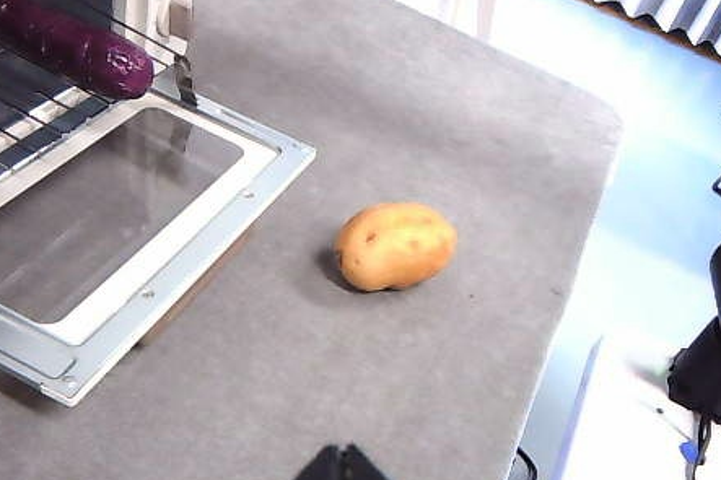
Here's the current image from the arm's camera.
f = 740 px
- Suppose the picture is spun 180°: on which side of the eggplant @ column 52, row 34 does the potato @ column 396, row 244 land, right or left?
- left
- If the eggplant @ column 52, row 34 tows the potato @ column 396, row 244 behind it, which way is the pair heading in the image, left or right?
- left
